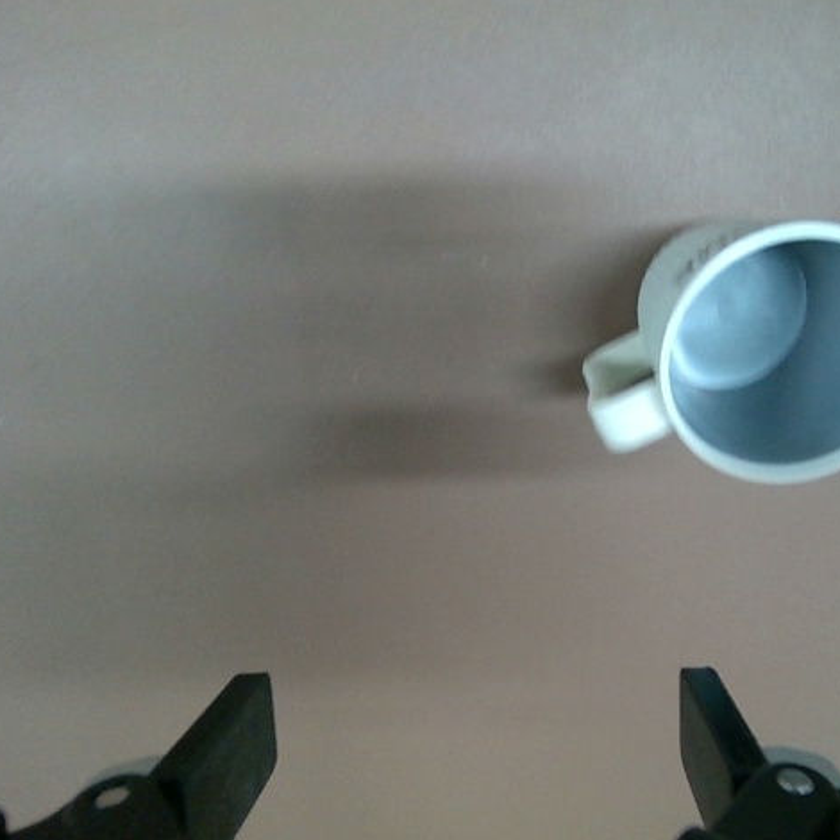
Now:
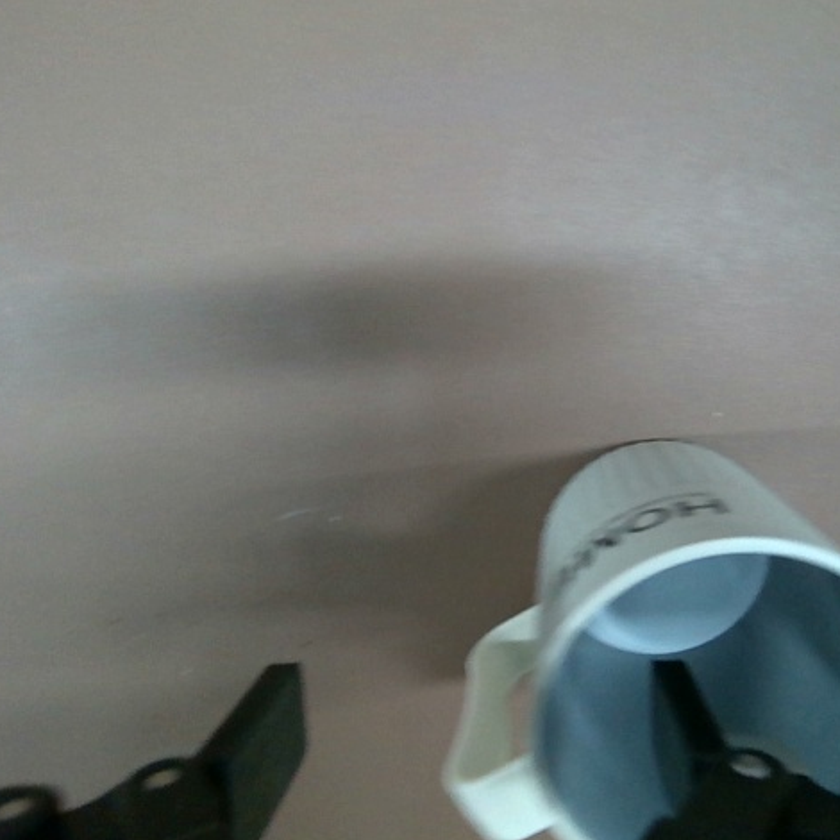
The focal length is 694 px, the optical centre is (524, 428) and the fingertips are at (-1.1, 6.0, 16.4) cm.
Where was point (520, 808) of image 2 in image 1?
[642, 412]
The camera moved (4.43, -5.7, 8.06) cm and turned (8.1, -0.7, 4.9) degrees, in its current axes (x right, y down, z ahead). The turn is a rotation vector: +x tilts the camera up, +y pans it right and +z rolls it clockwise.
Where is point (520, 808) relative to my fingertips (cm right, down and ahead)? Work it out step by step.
Same point in image 1: (642, 412)
Lens distortion: small
Without the rotation = (642, 412) rotated by (-8.1, 0.7, -4.9) degrees = (654, 500)
Shift in y = 500 - 808 = -308 px
Pixels from centre = 500 - 428 = 72 px
Depth = (focal length * move down - pixels from centre * move ahead) / shift = (694 * (-5.7) - 72 * 8.06) / (-308) = (-3955.8 - 580.32) / (-308) = -4536.12 / (-308) = 14.7 cm
Right of the camera = (x - centre x) * depth / focal length = (520 - 524) * 14.7 / 694 = -0.1 cm
Down from the camera = (y - centre y) * depth / focal length = (808 - 428) * 14.7 / 694 = 8.0 cm
Offset = (right, down, depth) - fingertips = (-0.1, 8.0, 14.7) - (-1.1, 6.0, 16.4) = (1.0, 2.0, -1.7) cm
Between the fingers? no
